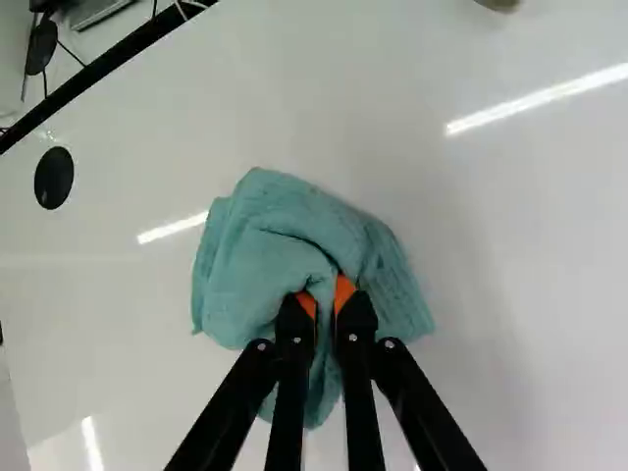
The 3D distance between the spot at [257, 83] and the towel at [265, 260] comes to 20.1 cm.
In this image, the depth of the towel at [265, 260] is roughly 15.9 cm.
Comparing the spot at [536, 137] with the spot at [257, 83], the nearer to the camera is the spot at [536, 137].
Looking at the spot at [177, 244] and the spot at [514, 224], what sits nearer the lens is the spot at [514, 224].
